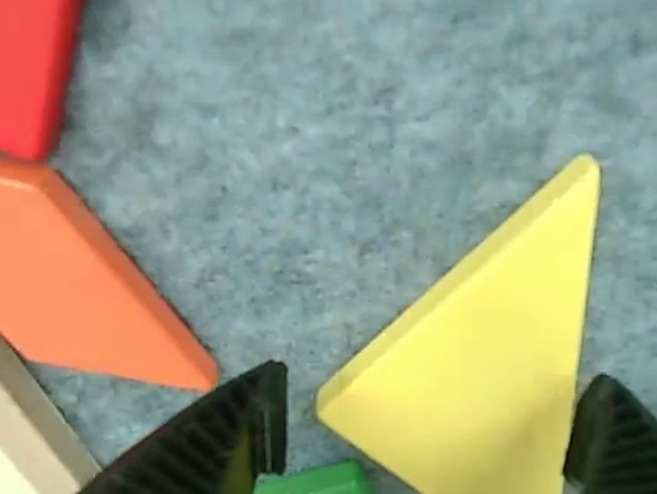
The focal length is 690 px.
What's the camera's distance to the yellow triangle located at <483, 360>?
~5.0 inches
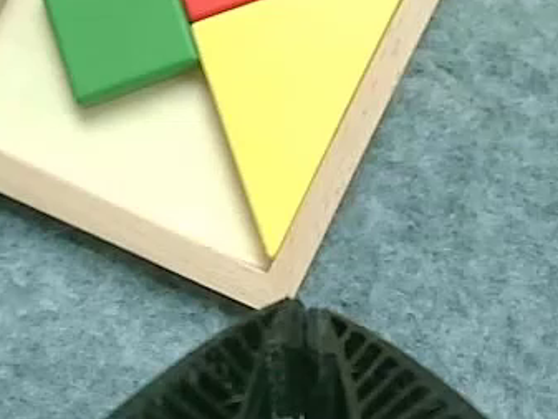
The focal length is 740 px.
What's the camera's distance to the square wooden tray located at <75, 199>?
~8.2 inches
